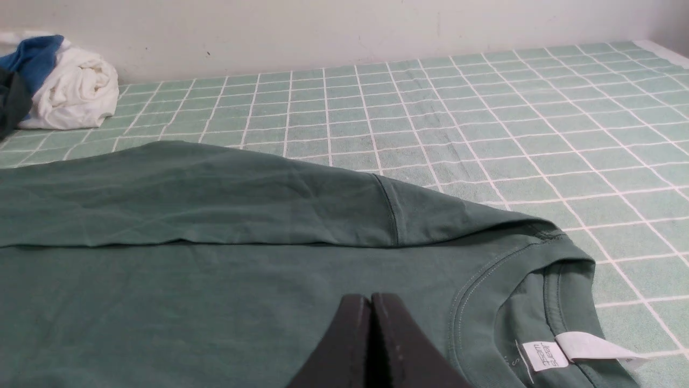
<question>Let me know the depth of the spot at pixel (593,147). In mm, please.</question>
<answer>486 mm</answer>
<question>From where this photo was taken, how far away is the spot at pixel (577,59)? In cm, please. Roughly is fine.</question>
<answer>71 cm</answer>
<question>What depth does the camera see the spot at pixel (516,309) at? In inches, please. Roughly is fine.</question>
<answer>12 in</answer>
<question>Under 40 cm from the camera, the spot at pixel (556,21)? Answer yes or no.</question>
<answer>No</answer>
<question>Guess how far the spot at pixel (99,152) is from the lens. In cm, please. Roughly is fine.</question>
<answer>54 cm</answer>
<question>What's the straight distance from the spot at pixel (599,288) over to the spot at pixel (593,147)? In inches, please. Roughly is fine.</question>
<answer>8 in</answer>
